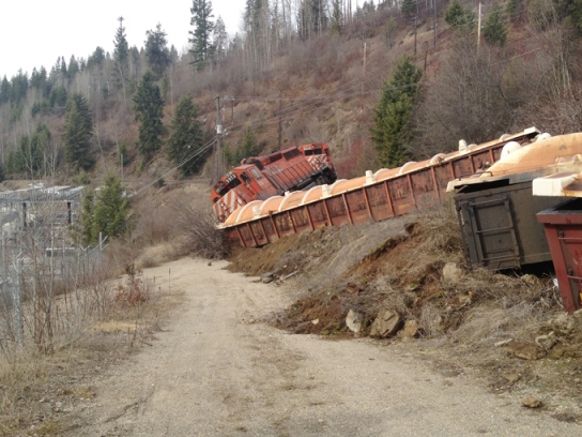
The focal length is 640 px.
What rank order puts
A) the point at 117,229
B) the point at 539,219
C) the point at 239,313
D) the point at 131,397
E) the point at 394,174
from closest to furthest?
the point at 131,397 → the point at 539,219 → the point at 239,313 → the point at 394,174 → the point at 117,229

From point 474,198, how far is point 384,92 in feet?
95.7

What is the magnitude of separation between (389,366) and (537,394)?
2219mm

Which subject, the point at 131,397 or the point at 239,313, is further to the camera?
the point at 239,313

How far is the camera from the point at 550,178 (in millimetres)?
8122

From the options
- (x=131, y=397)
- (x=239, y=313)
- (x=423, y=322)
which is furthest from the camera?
(x=239, y=313)

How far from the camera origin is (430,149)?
33.3m

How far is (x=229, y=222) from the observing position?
2601cm

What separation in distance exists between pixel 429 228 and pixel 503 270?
8.99 feet

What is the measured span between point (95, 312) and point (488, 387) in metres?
7.54

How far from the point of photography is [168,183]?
66.1m

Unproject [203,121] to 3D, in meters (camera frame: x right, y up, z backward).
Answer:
(-10.53, 11.69, -77.44)

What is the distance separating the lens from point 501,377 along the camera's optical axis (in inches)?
268

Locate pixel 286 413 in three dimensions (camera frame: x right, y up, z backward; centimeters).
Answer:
(-5, -187, -619)

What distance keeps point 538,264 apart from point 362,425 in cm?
556

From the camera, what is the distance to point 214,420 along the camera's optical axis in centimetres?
603

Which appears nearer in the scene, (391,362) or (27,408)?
(27,408)

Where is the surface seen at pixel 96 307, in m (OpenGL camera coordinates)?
(-3.56, -1.64, -11.79)

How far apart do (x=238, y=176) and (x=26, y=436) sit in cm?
2593

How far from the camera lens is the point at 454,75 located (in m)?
33.1

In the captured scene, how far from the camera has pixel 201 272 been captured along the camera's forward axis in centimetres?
2335

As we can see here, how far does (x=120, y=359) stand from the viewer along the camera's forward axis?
885 cm

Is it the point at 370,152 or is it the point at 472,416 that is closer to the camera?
the point at 472,416
